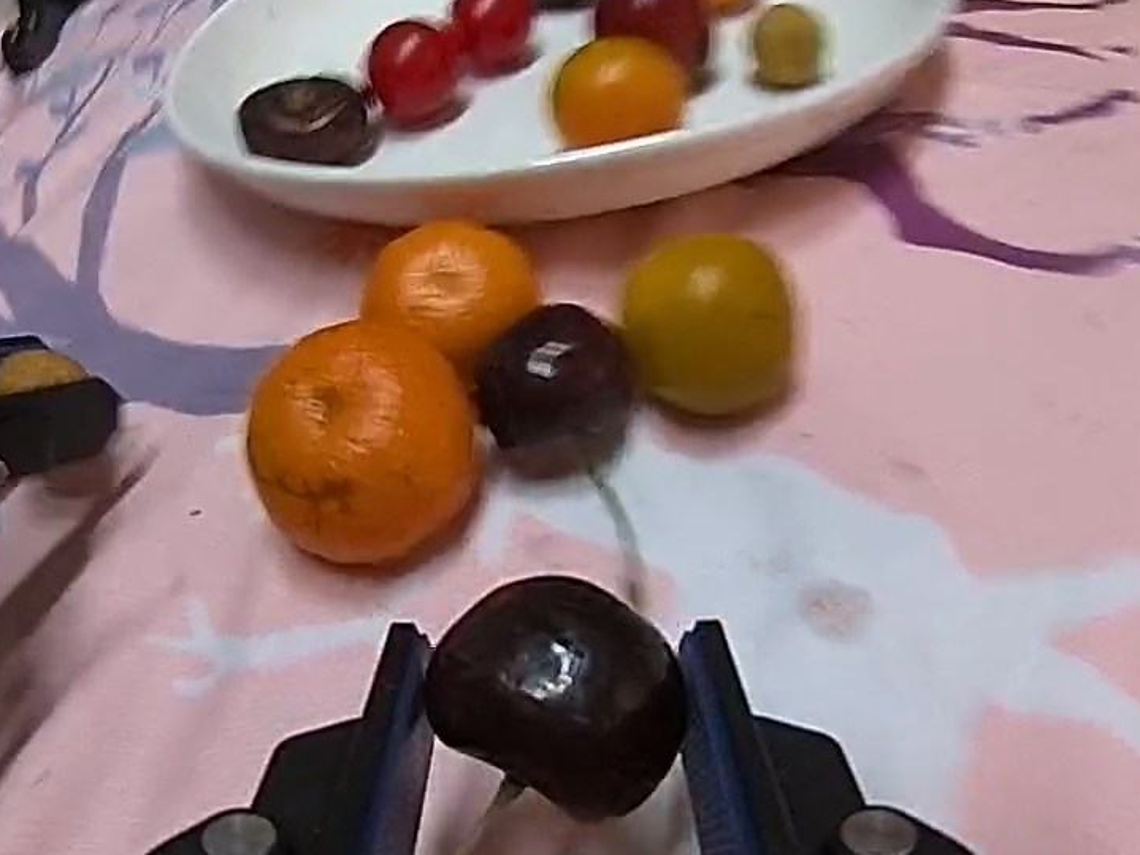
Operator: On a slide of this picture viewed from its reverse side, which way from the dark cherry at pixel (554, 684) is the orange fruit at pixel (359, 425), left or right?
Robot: right
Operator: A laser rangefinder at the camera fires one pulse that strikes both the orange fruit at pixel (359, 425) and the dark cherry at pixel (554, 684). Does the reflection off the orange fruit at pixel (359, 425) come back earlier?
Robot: no
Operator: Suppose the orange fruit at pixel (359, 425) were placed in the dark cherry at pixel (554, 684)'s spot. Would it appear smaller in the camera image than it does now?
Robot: no
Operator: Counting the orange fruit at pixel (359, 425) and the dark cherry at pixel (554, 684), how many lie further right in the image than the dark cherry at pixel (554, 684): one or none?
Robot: none
